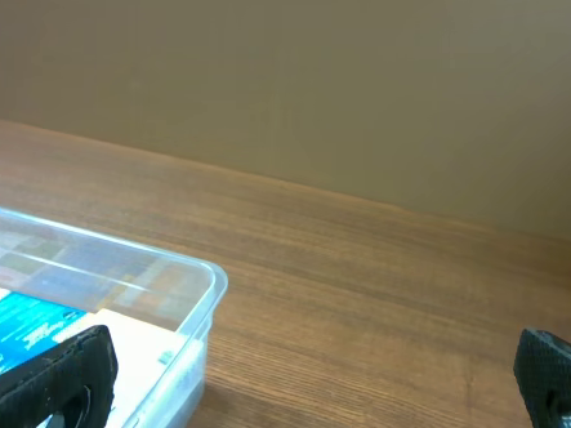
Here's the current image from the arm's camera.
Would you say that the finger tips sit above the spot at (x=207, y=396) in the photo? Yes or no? Yes.
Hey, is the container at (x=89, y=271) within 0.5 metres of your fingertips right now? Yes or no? Yes.
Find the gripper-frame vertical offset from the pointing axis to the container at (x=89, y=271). 0.101 metres down.
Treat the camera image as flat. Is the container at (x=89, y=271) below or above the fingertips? Above.
